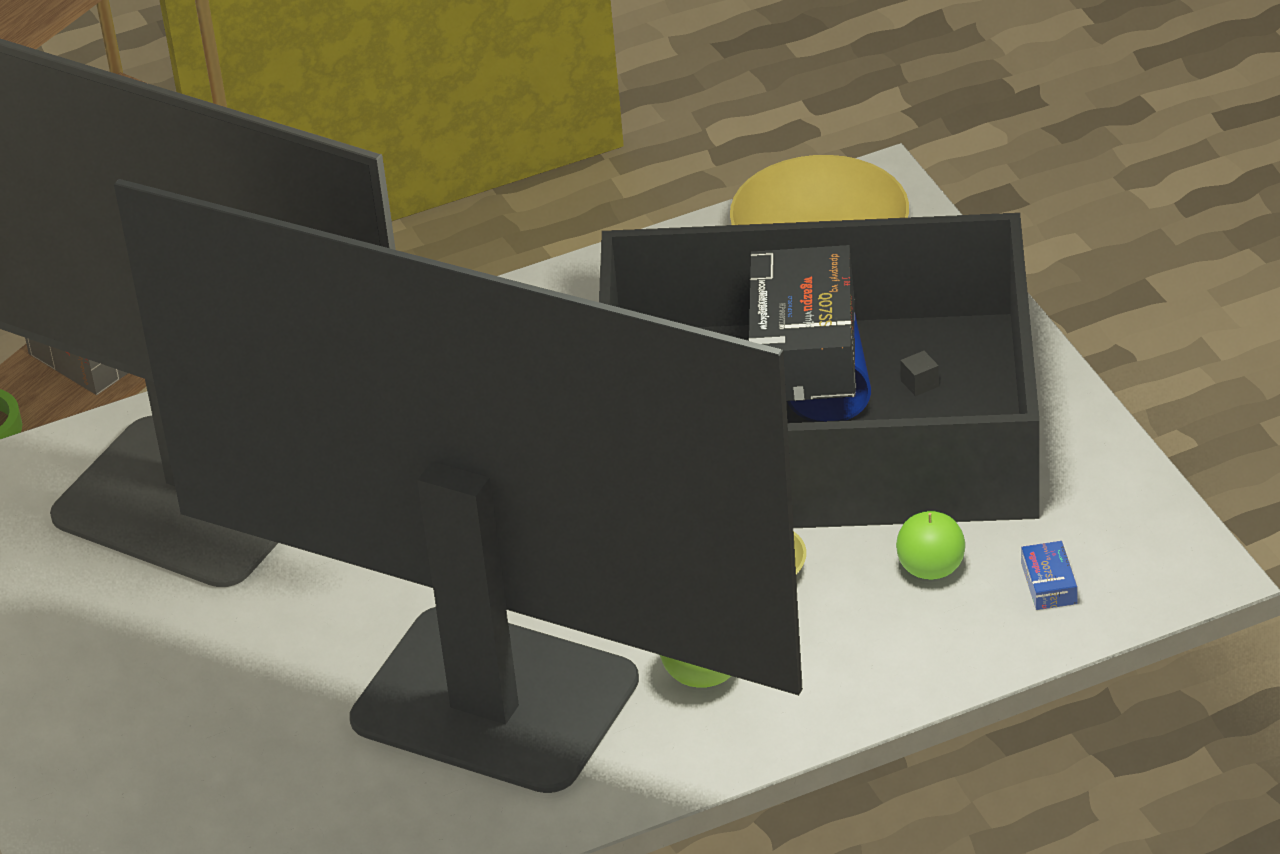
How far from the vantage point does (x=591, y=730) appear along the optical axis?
3.296 meters

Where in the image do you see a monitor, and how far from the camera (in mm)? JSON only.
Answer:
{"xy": [476, 471], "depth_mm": 3151}

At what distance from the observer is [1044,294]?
4.827 meters

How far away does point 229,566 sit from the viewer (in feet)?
11.431

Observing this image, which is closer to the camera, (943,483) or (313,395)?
(313,395)

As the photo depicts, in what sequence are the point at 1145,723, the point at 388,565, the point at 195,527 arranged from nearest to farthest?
the point at 388,565, the point at 195,527, the point at 1145,723

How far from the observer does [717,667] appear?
3.173m

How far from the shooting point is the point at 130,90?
127.04 inches

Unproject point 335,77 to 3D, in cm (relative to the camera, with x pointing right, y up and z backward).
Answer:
(-38.9, 44.6, -484.9)

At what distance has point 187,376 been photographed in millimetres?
3243

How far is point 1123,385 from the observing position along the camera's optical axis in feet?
15.374

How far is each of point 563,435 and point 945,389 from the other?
25.33 inches

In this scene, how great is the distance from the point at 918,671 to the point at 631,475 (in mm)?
407

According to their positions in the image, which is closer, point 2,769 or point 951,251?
point 2,769

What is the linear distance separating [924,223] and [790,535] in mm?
665

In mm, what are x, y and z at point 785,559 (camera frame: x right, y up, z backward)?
(117, -106, -3049)

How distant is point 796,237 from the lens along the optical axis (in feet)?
11.905

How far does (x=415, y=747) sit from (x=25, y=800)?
0.341 meters
